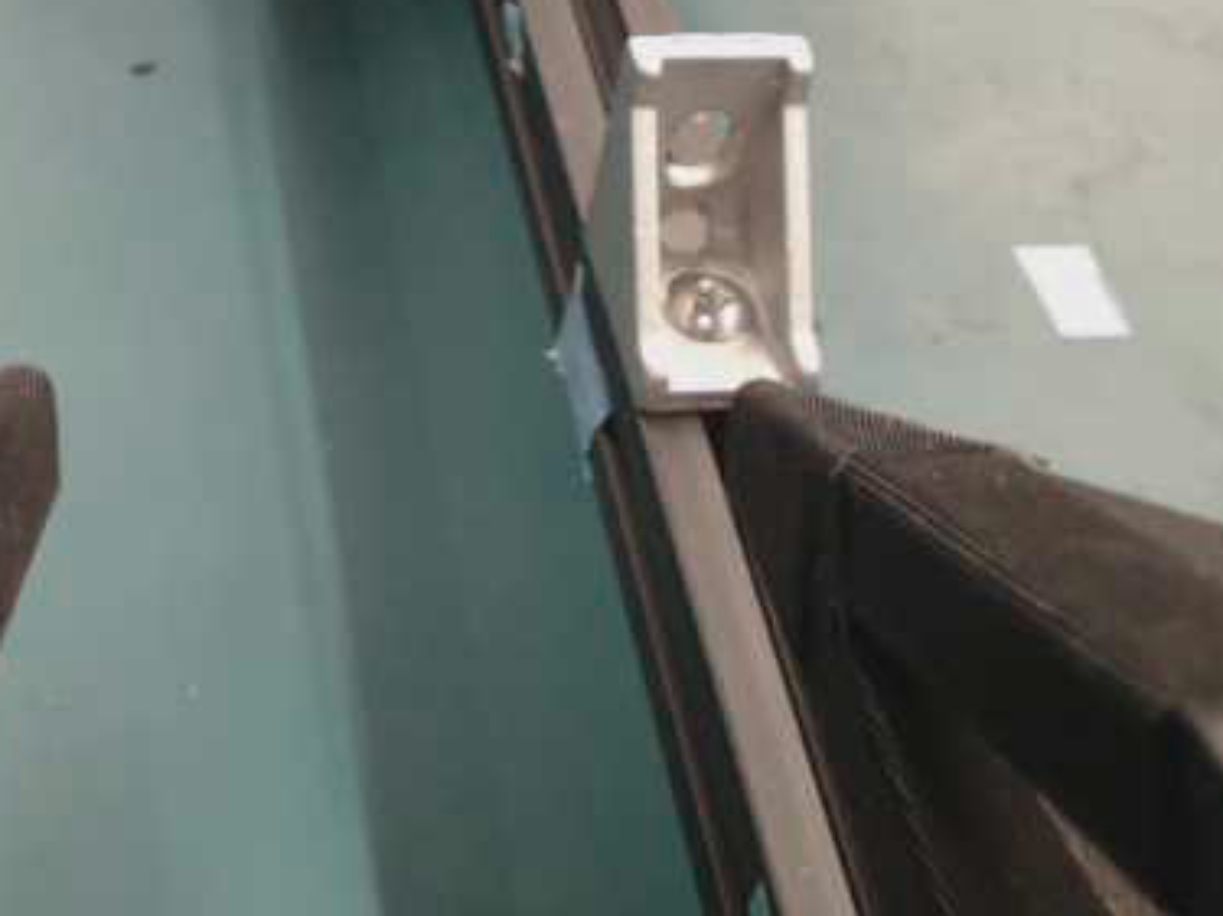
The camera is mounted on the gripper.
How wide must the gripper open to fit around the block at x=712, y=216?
2.4 cm.

